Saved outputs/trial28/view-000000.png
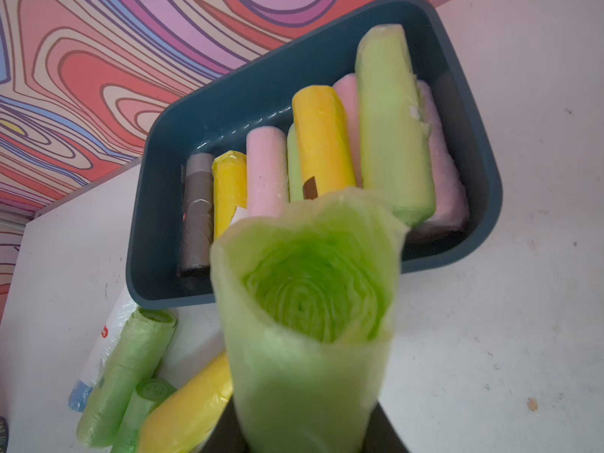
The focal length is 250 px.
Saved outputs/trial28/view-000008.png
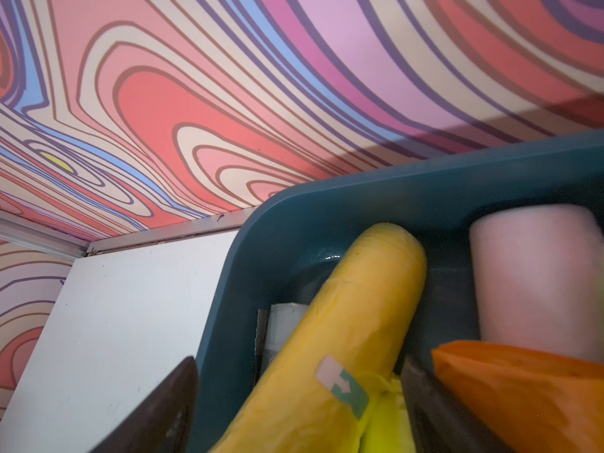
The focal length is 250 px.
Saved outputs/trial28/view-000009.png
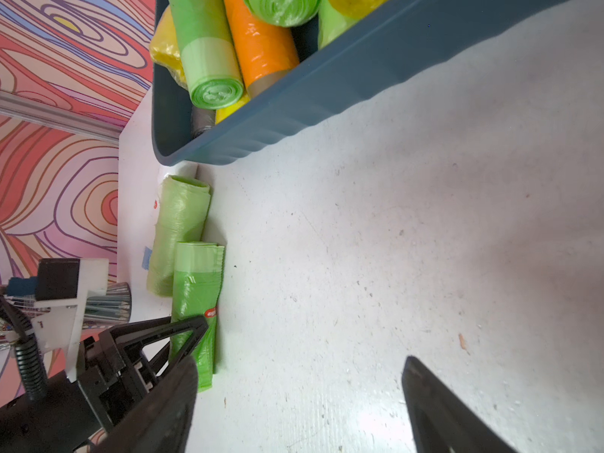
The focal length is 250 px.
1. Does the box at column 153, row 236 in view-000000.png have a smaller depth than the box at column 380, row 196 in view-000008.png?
no
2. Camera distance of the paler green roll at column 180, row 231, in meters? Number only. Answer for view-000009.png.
0.287
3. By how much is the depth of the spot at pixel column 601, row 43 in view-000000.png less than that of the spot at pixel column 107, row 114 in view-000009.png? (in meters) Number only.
0.389
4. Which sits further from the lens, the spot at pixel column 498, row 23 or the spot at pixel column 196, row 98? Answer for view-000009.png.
spot at pixel column 196, row 98
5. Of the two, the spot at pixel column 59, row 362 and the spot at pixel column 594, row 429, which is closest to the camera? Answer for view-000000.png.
spot at pixel column 594, row 429
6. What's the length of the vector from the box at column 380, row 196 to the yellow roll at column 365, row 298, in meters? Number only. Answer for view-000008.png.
0.054
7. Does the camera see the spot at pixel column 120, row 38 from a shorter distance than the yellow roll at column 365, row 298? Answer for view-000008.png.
no
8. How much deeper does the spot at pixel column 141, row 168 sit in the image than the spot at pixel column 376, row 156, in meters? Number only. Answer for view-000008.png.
0.057
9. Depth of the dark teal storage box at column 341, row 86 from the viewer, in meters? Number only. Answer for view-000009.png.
0.142
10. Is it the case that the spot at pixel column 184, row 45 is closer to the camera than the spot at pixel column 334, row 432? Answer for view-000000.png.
no
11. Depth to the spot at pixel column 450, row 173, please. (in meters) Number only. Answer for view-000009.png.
0.142
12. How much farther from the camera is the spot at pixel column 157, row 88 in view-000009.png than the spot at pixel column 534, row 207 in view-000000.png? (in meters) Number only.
0.050
